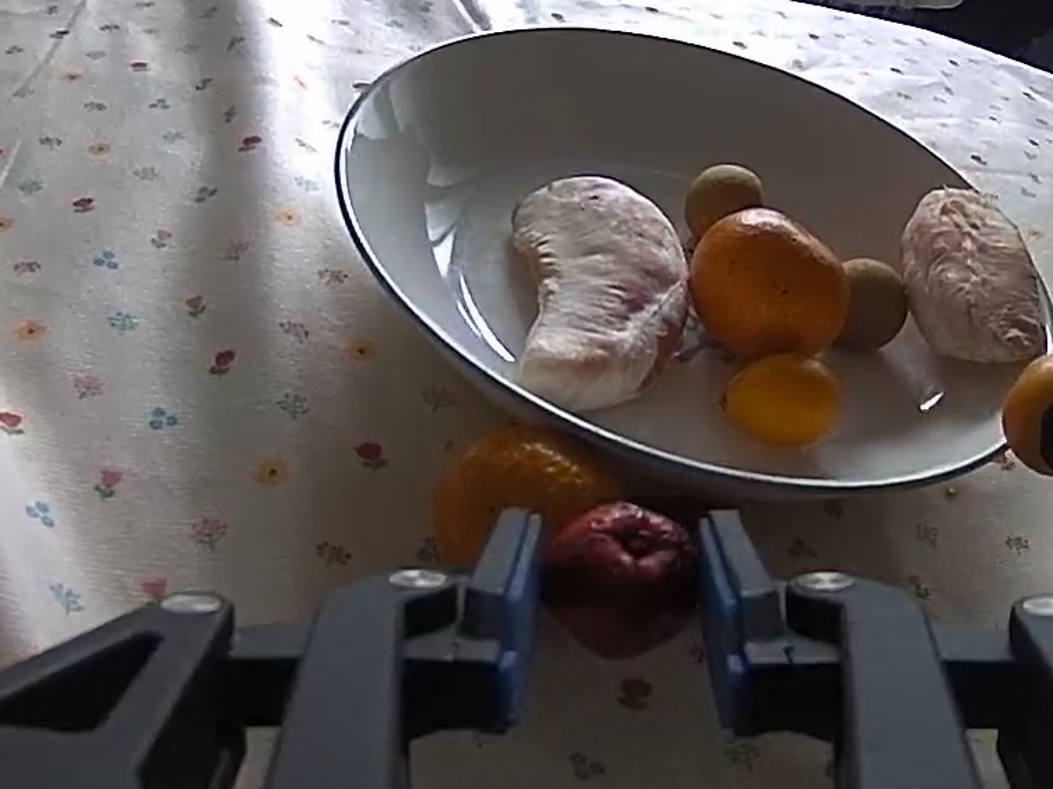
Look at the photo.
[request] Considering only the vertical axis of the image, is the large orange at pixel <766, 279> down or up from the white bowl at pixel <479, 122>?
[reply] down
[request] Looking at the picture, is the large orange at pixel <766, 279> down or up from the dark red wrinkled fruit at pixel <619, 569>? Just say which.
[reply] up
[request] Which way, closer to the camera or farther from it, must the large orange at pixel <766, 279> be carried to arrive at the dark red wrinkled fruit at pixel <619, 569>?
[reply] closer
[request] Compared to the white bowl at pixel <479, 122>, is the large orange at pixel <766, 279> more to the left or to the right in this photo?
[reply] right
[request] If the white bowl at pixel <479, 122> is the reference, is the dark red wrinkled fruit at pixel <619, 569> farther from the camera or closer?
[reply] closer
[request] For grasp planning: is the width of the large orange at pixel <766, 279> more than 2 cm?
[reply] yep
